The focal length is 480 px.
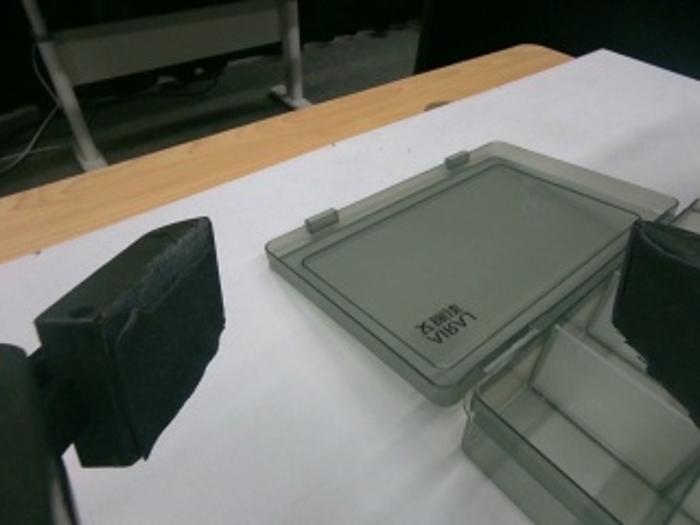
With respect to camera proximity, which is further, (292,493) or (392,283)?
(392,283)

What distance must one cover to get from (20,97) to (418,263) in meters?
1.772

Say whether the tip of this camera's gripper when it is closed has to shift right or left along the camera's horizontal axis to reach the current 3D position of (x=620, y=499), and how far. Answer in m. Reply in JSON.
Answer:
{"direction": "right", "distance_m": 0.083}

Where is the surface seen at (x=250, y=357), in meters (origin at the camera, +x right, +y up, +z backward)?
(-0.045, -0.044, -0.221)

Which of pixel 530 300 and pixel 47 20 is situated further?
pixel 47 20

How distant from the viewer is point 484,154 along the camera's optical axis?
355mm

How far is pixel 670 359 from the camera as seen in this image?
0.082m

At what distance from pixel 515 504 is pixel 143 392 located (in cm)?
15.2

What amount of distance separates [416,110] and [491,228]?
0.683 ft

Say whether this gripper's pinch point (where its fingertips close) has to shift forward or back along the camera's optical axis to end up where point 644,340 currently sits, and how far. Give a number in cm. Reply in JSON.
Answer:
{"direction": "back", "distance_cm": 2.1}

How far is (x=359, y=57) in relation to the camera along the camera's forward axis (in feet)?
7.427

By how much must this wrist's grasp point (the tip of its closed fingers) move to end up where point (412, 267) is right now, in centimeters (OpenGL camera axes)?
(1.7, -0.1, -15.4)

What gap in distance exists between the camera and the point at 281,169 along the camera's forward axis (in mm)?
339

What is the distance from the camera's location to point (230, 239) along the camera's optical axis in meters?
0.283

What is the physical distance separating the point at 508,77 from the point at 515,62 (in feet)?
0.194

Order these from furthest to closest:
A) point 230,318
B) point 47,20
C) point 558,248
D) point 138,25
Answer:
point 138,25 → point 47,20 → point 558,248 → point 230,318

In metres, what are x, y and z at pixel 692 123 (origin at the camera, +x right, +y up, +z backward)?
(0.320, 0.130, -0.418)

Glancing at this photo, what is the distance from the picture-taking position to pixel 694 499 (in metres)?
0.157

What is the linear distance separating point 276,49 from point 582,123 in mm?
2045

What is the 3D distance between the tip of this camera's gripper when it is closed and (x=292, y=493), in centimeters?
11.3

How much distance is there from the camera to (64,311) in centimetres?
6.7

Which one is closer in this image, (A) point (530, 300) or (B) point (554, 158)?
(A) point (530, 300)

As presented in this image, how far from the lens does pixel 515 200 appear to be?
31.5 centimetres

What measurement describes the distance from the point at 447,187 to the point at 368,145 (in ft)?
0.252

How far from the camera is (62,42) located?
1.337 meters

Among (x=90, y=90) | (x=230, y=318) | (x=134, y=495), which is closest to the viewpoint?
(x=134, y=495)

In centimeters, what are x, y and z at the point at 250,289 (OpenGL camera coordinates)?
(-5.1, -1.4, -25.2)
